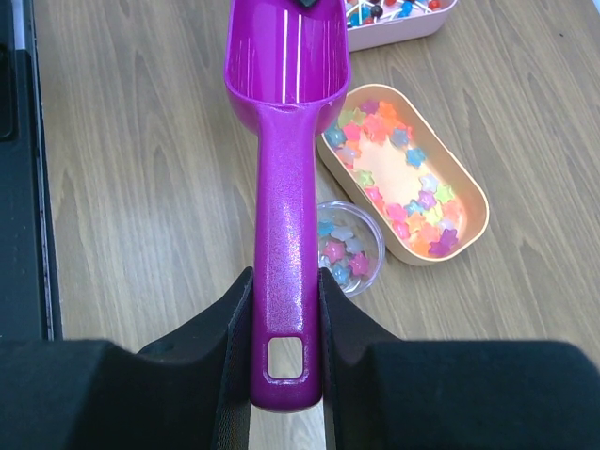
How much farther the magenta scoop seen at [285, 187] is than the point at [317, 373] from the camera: 1.0 in.
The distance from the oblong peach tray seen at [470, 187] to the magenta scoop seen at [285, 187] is 11.3 in.
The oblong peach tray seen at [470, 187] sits 14.3 in from the camera.
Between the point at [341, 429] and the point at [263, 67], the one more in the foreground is the point at [341, 429].
